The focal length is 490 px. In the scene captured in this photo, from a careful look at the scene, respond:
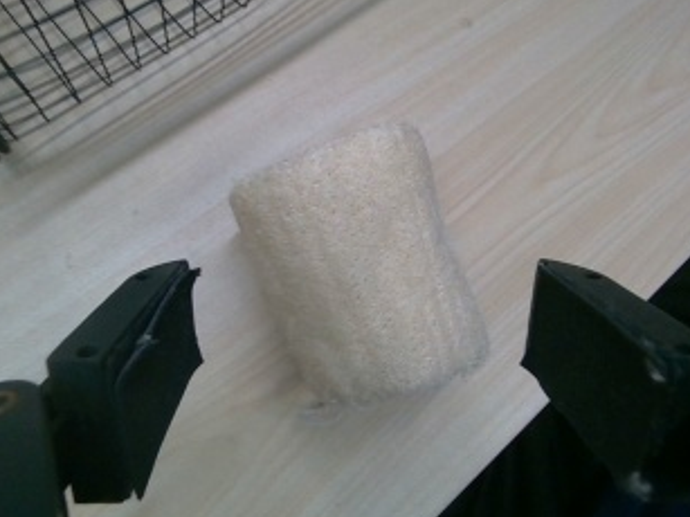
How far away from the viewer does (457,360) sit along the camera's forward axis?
13.9cm

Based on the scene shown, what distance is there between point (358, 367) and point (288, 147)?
4.11 inches

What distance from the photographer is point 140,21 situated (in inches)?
7.69

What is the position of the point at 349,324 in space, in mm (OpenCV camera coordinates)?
(1, 18, 135)

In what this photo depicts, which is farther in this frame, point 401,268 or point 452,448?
point 452,448

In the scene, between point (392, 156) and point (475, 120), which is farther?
point (475, 120)

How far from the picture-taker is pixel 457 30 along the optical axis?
0.232 metres

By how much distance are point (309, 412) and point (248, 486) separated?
0.034 m

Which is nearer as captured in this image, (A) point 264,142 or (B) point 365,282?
(B) point 365,282

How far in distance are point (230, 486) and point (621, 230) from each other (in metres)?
0.203

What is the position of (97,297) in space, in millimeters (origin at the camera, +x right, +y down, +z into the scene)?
(-90, 14, 173)

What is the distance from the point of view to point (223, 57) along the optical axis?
0.662 feet

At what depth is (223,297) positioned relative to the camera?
184mm

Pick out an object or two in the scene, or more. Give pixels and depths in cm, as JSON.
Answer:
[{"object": "roll", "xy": [356, 264], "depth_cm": 13.4}]

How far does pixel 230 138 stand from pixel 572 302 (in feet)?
0.491

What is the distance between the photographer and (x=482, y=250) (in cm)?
21.3

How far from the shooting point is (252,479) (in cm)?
17.4

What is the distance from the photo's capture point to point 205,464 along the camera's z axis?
6.75 inches
